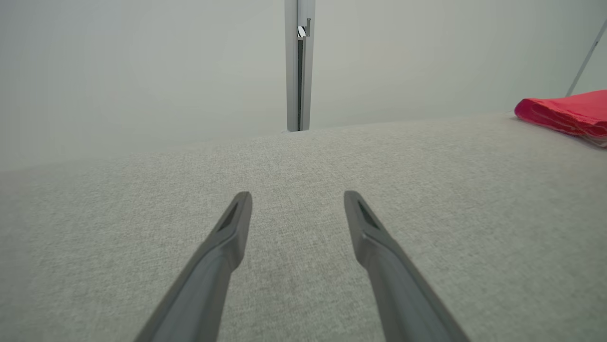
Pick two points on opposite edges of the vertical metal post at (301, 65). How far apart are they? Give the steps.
True size ≈ 6.1 cm
Opposite edges: (286, 65), (311, 65)
Size in pixels = 311 - 286 = 25 px
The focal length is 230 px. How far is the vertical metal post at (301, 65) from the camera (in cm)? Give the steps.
Depth = focal length * true size / size in pixels = 230 * 6.1 / 25 = 56.1 cm
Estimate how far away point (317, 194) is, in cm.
18.4
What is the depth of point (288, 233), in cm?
14.9
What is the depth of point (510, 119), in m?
0.386
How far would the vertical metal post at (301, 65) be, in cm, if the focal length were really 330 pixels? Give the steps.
Depth = focal length * true size / size in pixels = 330 * 6.1 / 25 = 80.5 cm
